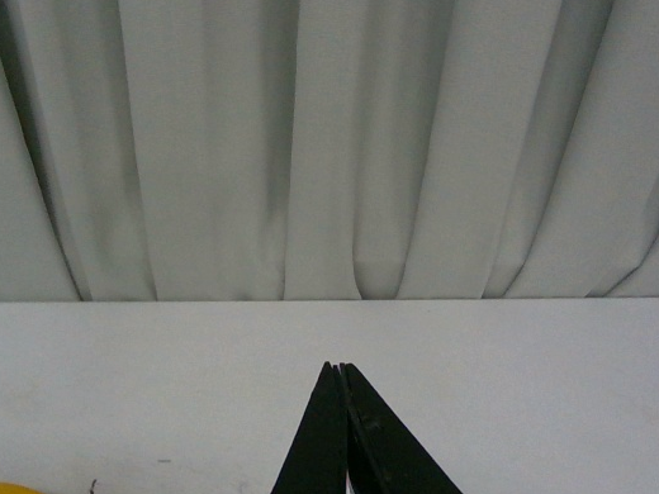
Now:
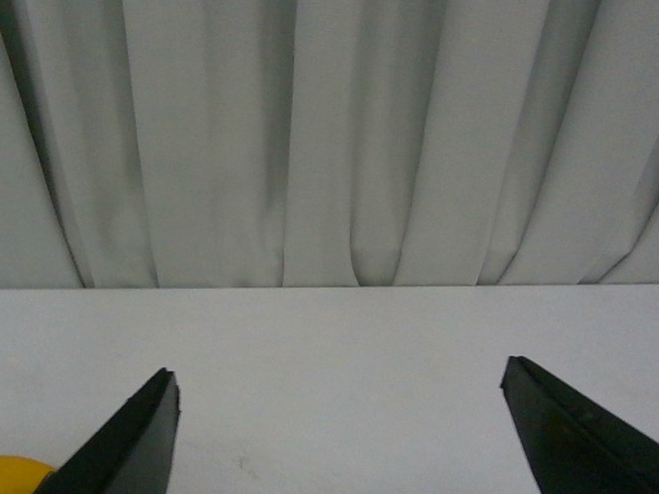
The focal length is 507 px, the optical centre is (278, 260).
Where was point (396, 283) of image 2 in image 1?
[399, 296]
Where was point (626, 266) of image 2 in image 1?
[635, 279]
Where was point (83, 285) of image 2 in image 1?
[80, 298]
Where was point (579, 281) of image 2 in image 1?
[587, 295]
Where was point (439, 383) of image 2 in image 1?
[445, 401]
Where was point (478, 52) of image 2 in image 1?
[485, 62]
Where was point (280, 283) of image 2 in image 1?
[281, 296]
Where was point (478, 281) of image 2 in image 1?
[483, 295]
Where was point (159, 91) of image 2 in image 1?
[156, 103]
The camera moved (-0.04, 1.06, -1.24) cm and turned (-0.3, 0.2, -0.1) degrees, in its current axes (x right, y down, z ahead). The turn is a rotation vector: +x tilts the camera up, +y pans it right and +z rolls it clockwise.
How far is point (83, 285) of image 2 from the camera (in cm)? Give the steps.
In image 1: (80, 298)
Lens distortion: small
With the camera's turn undone = (80, 298) rotated by (0.3, -0.2, 0.1) degrees = (78, 295)
Parallax in y = 295 - 285 = 10 px
Pixels from centre = 295 - 260 = 35 px
Depth = (focal length * move down - pixels from centre * move ahead) / parallax = (507 * 1.06 - 35 * (-1.24)) / 10 = (537.42 - (-43.4)) / 10 = 580.82 / 10 = 58.1 cm
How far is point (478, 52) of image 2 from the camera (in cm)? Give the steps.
In image 1: (485, 62)
Lens distortion: small
With the camera's turn undone = (485, 62) rotated by (0.3, -0.2, 0.1) degrees = (484, 60)
Parallax in y = 60 - 52 = 8 px, too small to triangulate
Depth ~ 40.4 cm
